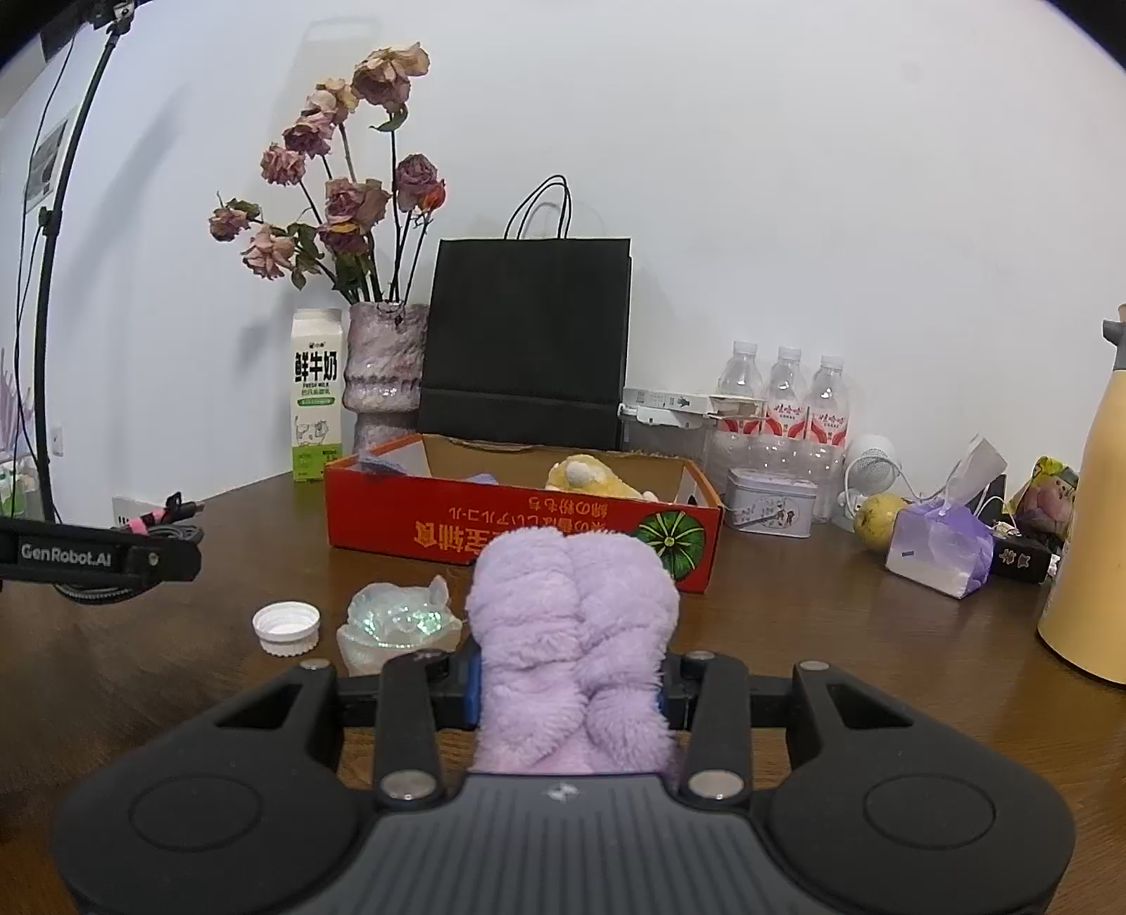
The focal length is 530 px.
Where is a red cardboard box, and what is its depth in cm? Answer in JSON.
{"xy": [399, 514], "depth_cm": 41.6}
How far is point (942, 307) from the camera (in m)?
0.595
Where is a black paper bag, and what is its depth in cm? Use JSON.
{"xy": [528, 345], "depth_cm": 61.8}
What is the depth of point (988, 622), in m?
0.358
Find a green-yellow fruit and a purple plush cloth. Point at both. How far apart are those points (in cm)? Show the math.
Green-yellow fruit: pixel (876, 518), depth ≈ 52.2 cm
Purple plush cloth: pixel (573, 634), depth ≈ 11.0 cm
Difference across the image ≈ 35.4 cm
Depth difference = 52.2 - 11.0 = 41.2 cm
Total distance = sqrt(difference across the image^2 + depth difference^2) = sqrt(35.4^2 + 41.2^2) = 54.3 cm
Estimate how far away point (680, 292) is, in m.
0.675
